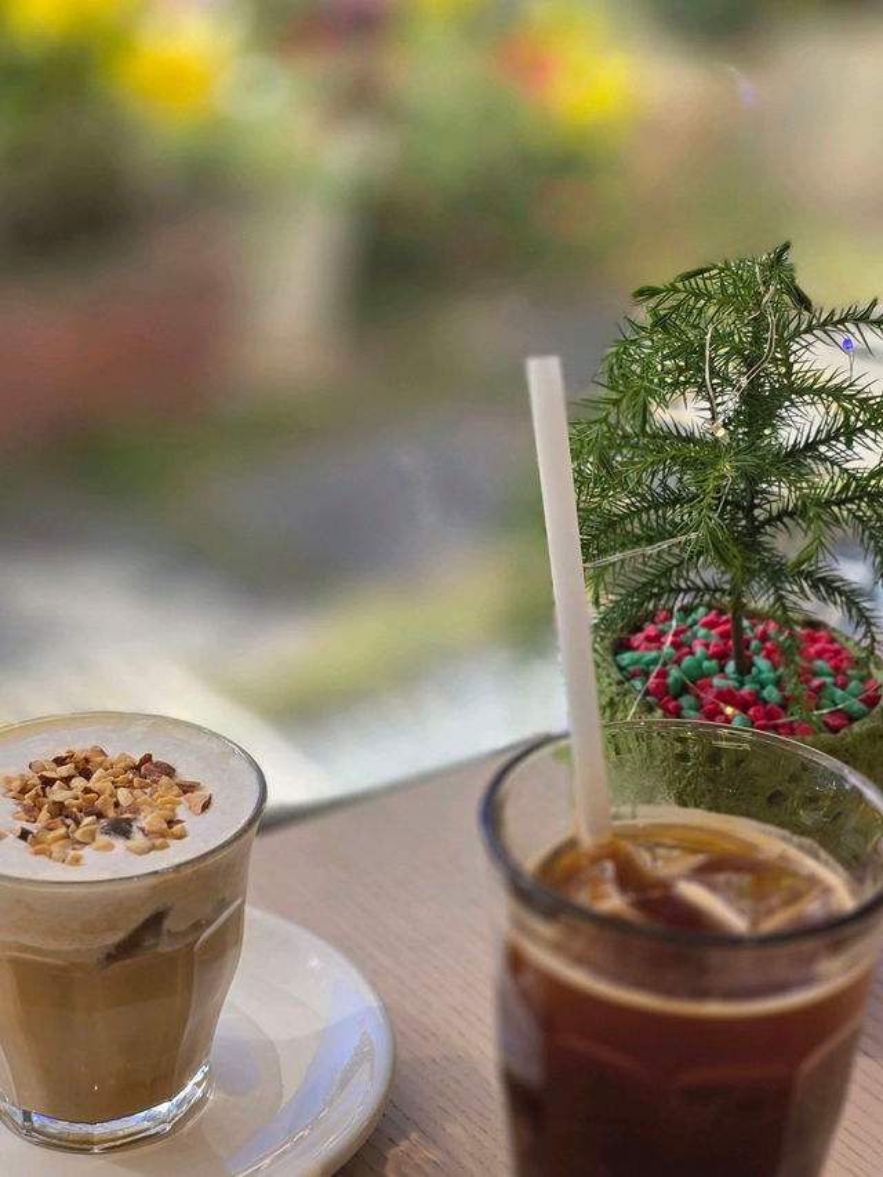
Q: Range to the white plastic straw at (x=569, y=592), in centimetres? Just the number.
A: 46.6
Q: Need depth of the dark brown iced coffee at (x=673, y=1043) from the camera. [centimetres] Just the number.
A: 43.7
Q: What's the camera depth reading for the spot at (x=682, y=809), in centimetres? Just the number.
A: 49.8
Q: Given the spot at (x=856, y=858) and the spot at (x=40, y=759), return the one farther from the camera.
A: spot at (x=40, y=759)
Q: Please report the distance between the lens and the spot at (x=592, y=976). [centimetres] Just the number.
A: 43.8
